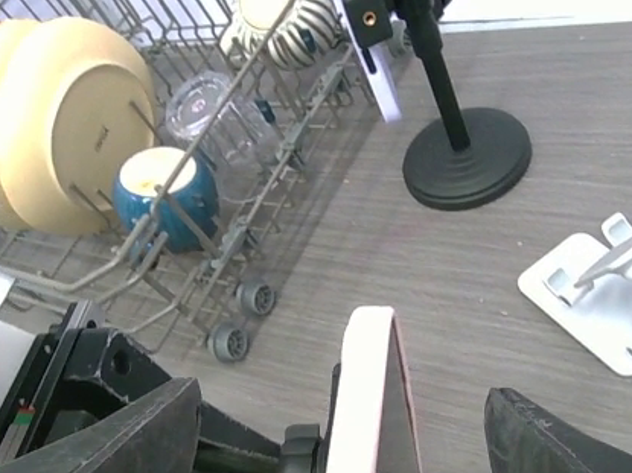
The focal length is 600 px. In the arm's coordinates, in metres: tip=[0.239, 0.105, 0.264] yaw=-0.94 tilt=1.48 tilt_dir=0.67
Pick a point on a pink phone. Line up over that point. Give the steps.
Pink phone: pixel (372, 467)
Where the gripper would land: (352, 413)
Error right in the image ≈ 0.004 m
Error up in the image ≈ -0.014 m
Image right, in the arm's axes = (cos(yaw), sin(yaw)) = (cos(-0.94), sin(-0.94)) = (0.590, -0.808)
Image up, in the arm's axes = (-sin(yaw), cos(yaw)) = (0.808, 0.590)
Move = error right · image right + error up · image up = 0.004 · (0.590, -0.808) + (-0.014) · (0.808, 0.590) = (-0.009, -0.011) m
New position = tip + move = (0.239, 0.105) + (-0.009, -0.011) = (0.230, 0.094) m
Distance to move = √((-0.009)² + (-0.011)²) = 0.014 m
Lined up already (within 0.02 m)? 0.014 < 0.02, so yes
